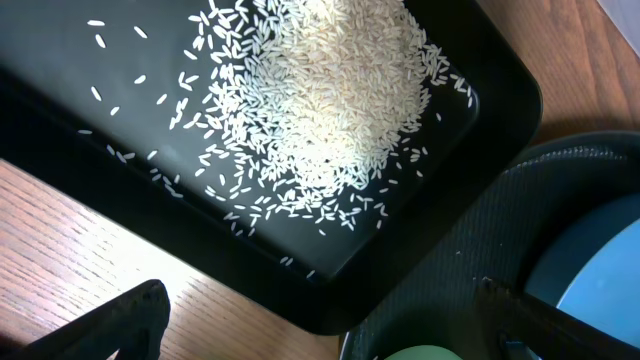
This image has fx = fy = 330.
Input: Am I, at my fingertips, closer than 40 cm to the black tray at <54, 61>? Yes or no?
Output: yes
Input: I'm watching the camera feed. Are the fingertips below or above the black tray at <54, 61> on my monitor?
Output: below
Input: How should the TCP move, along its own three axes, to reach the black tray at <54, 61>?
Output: left: 13.1 cm, then up: 5.5 cm, then forward: 9.6 cm
